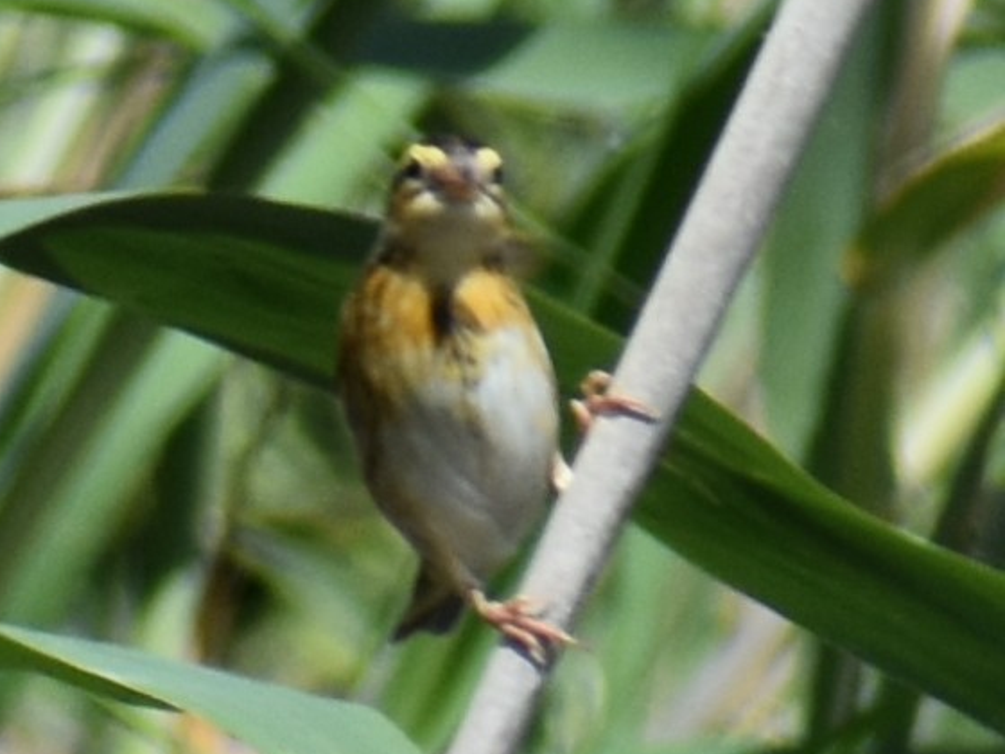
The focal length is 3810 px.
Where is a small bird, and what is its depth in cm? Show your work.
Pixel: (453, 388)
Edge pixels: (428, 140), (492, 625)
Size in pixels = sqrt((492 - 428)^2 + (625 - 140)^2) = 489 px
Actual size: about 10.5 cm
Depth = focal length * actual size / size in pixels = 3810 * 10.5 / 489 = 81.8 cm
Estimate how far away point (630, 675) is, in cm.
75.6
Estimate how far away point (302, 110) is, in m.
0.810
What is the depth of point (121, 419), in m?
0.790
